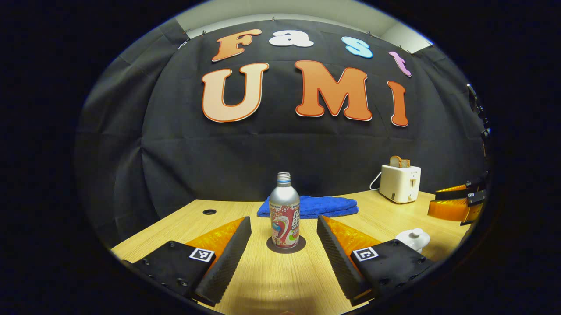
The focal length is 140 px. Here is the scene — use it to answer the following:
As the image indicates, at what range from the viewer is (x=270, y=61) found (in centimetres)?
45.3

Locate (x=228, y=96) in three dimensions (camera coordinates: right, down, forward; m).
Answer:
(-0.211, -0.293, 0.479)

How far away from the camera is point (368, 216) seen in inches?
14.26

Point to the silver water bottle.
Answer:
(285, 210)

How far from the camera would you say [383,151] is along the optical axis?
0.561 meters

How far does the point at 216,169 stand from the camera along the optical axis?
0.537 metres

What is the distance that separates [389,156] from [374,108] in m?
0.289

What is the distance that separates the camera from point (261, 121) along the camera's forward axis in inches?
20.01

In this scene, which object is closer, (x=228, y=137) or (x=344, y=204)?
(x=344, y=204)

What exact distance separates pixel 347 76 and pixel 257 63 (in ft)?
1.321

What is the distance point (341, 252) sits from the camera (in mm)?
74

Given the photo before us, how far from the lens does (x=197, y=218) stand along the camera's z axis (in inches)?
15.13

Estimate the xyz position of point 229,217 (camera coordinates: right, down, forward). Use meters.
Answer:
(-0.180, 0.225, 0.427)

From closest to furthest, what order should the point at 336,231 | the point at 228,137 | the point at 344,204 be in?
the point at 336,231
the point at 344,204
the point at 228,137

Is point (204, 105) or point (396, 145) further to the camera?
point (396, 145)

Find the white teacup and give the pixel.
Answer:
(413,239)

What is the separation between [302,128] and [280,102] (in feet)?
0.474

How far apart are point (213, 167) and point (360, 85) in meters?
0.780

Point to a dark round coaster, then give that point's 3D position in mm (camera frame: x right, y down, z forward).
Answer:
(282, 250), at (2, 223, 245)

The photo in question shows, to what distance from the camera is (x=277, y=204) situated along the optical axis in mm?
247
